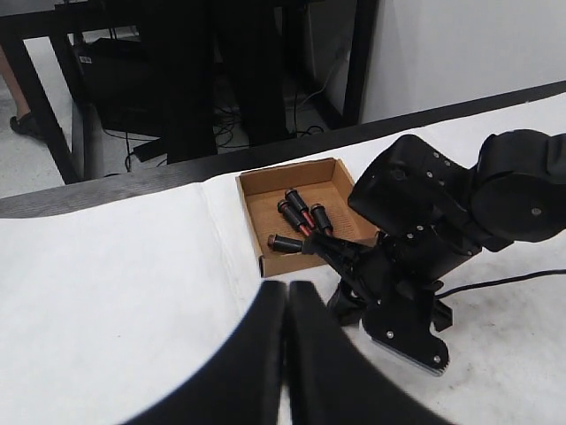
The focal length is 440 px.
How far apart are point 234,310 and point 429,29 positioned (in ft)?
3.476

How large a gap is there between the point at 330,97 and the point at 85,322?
67.82 inches

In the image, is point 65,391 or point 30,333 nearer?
point 65,391

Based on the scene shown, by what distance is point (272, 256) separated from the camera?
54.1 centimetres

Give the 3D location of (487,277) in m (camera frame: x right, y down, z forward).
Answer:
(0.242, 0.099, 0.523)

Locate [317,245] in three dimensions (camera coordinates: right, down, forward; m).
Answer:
(0.032, 0.050, 0.422)

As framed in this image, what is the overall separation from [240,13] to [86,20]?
40.8cm

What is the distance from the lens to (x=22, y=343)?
0.463m

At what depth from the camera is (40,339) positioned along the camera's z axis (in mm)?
465

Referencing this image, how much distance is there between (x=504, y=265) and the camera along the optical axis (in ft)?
1.758

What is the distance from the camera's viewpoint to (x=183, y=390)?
6.7 cm

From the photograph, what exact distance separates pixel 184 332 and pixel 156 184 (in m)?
0.257

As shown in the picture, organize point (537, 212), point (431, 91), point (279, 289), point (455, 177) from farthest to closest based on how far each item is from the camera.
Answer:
1. point (431, 91)
2. point (455, 177)
3. point (537, 212)
4. point (279, 289)

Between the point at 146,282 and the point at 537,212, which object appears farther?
the point at 146,282

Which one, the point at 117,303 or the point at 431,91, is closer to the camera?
the point at 117,303

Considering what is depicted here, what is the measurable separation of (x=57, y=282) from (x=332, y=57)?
5.327 ft

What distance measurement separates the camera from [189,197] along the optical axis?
62.8 cm

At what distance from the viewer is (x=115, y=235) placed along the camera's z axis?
0.574m

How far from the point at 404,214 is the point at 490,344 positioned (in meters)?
0.224

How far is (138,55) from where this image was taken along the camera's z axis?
1739mm

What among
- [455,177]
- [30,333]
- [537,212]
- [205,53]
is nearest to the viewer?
[537,212]

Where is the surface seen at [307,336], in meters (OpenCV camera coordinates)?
(0.005, 0.028, 0.086)

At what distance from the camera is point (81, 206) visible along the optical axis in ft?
2.025
